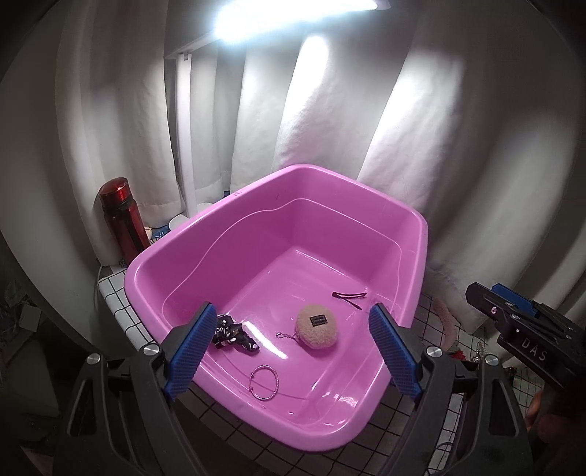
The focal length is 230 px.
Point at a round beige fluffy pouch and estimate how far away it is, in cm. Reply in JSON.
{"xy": [316, 328], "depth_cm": 31.7}
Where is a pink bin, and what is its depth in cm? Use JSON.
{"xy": [304, 233], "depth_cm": 46.3}
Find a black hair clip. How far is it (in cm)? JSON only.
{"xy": [347, 298], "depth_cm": 41.4}
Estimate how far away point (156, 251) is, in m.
0.200
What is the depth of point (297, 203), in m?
0.424
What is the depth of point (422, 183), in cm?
30.2
